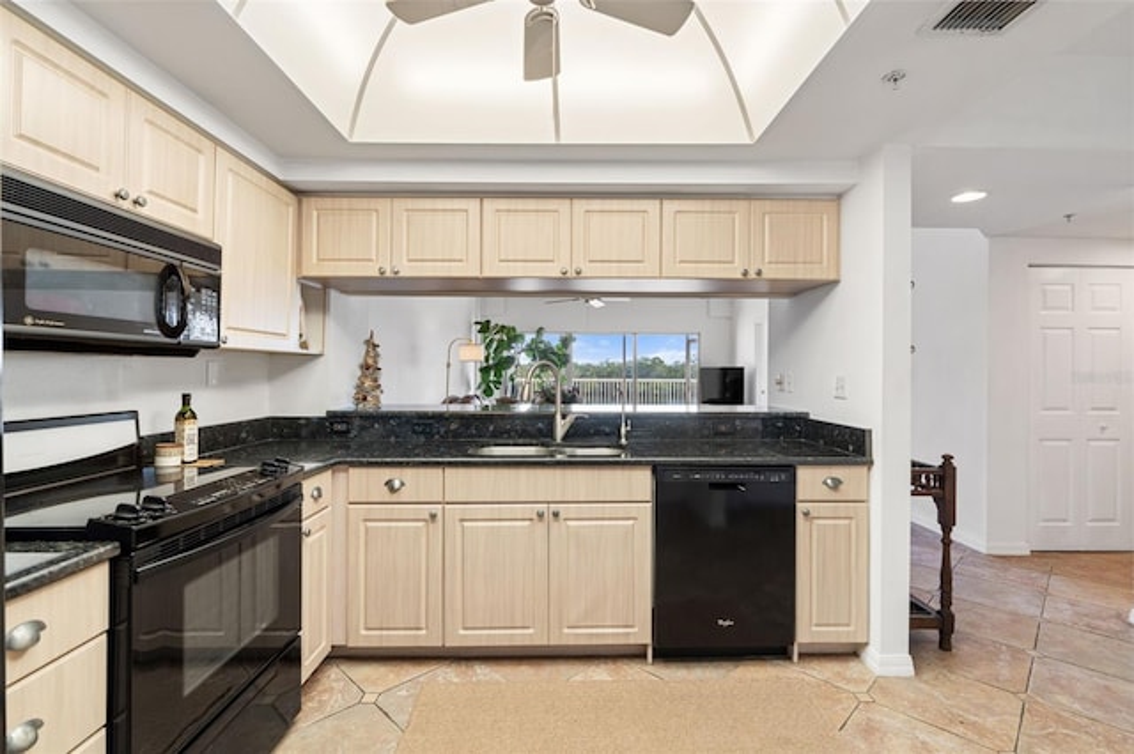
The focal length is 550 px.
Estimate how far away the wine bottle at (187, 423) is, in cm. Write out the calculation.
Edges: (186, 392), (186, 463)
Physical size: about 27.6 cm
Size in pixels = 463 - 392 = 71 px
Depth = focal length * physical size / size in pixels = 550 * 27.6 / 71 = 213.8 cm
